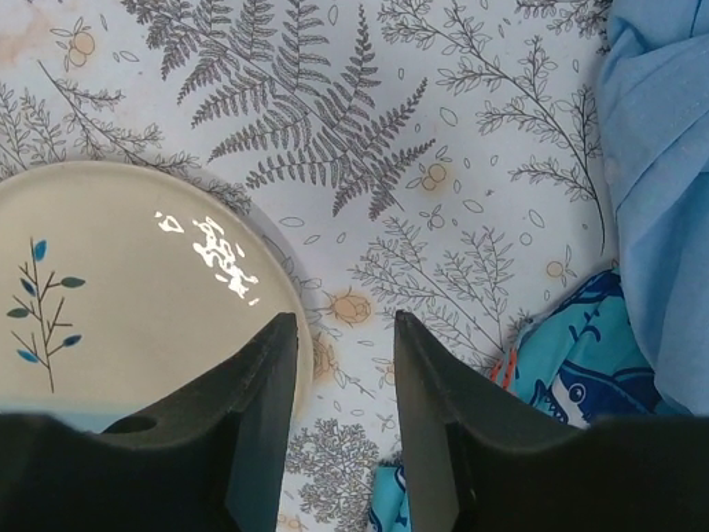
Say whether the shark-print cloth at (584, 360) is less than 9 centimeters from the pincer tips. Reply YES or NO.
NO
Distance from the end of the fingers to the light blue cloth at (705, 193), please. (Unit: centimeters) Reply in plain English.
Straight-line range from the fingertips to the light blue cloth at (705, 193): 16.2 centimeters.
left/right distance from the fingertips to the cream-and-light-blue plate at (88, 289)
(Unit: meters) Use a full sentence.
I need to move sideways to line up with the cream-and-light-blue plate at (88, 289), and the move is 0.138 meters left.
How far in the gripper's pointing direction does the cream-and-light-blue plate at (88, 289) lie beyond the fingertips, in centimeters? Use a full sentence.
The approach-axis offset between the TCP and the cream-and-light-blue plate at (88, 289) is 8.8 centimeters.
